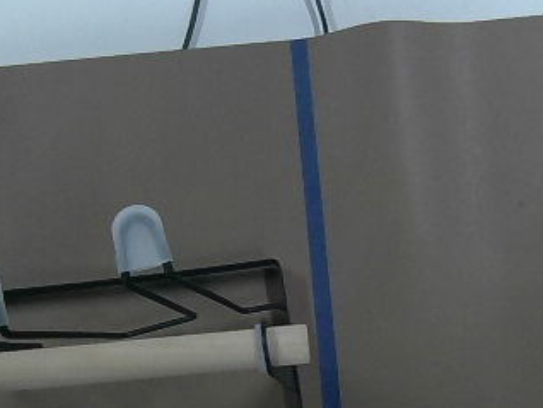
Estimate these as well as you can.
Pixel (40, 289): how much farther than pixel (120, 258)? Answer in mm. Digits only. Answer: 155
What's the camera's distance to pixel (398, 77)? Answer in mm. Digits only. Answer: 478
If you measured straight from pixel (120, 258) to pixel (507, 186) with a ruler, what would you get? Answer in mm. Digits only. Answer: 252
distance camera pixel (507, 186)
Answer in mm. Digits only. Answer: 458
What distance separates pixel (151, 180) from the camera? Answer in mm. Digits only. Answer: 473
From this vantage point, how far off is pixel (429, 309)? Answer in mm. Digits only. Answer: 442
